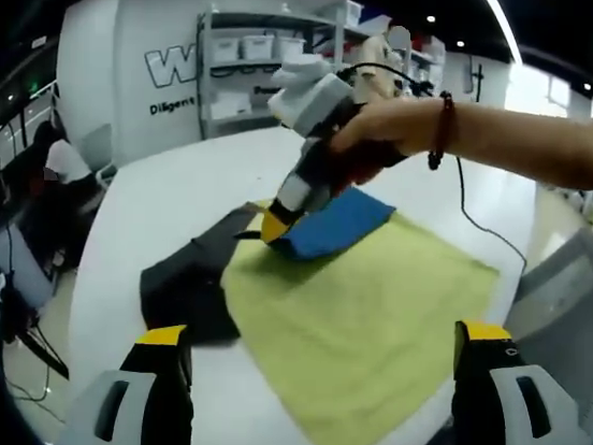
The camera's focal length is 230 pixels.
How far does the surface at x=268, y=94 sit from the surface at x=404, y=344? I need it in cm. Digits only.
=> 301.1
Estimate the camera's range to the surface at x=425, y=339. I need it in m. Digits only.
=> 0.205
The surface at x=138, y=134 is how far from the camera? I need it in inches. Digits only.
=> 76.0
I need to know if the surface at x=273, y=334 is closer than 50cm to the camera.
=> yes
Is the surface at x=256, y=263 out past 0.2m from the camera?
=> yes
